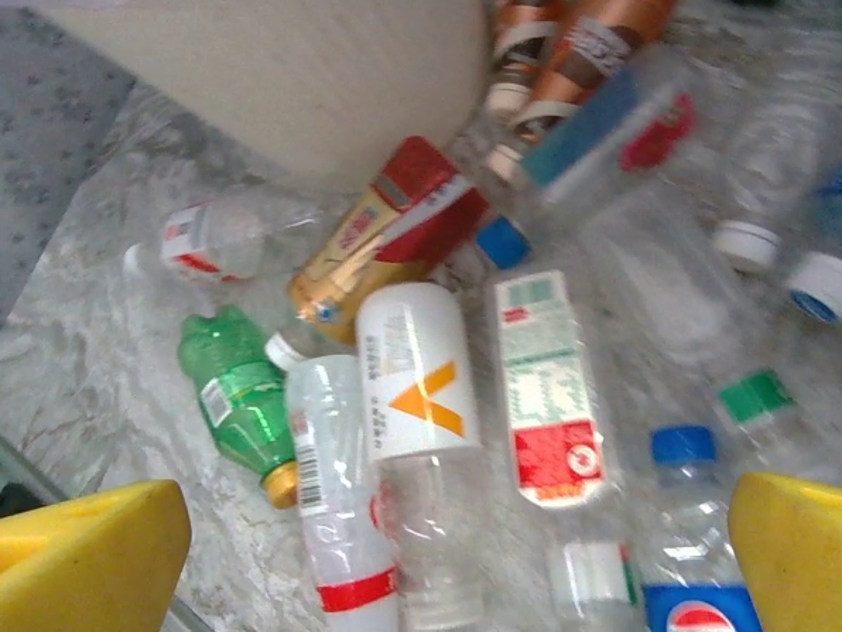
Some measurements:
(1) Tell me how much farther the gripper must advance to line up with the white-labelled bottle @ (413, 373). In millimeters, please. Roughly is fine. Leave out the unit.
Solution: 189
(2) Tell me how much farther the gripper must advance to line up with the blue-labelled bottle @ (692, 610). In millimeters, please. Roughly is fine. Leave out the unit.
Solution: 78
(3) Which way is the blue-labelled bottle @ (692, 610), left or right of the gripper jaws?
Solution: right
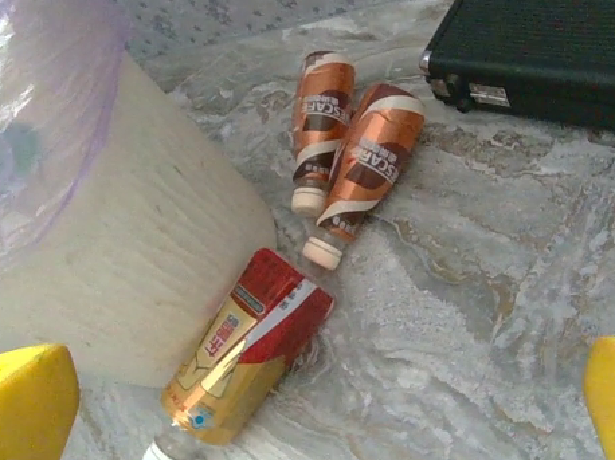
(4) Tell me how much farther the gripper must advance to line up with the red-and-gold labelled bottle @ (246, 350). In millimeters, please. Roughly is fine. Leave out the unit.
Solution: 219
(5) Which way is the red-and-gold labelled bottle @ (246, 350), left or right of the gripper jaws?
Solution: left
